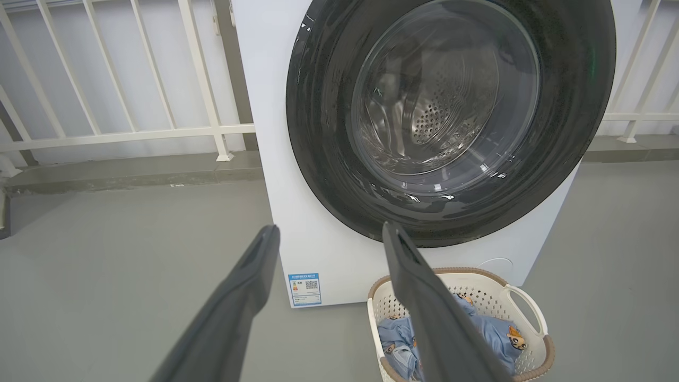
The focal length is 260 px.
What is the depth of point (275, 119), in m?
0.387
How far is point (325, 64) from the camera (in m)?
0.344
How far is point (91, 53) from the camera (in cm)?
102.4
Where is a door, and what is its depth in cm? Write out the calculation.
Position in the image: (578, 106)
Edges: (287, 123), (599, 123)
Size in the image = 599 − 287 = 312 px
Actual size ≈ 46.5 cm
Depth = focal length × actual size ÷ size in the image = 260 × 46.5 ÷ 312 = 38.8 cm
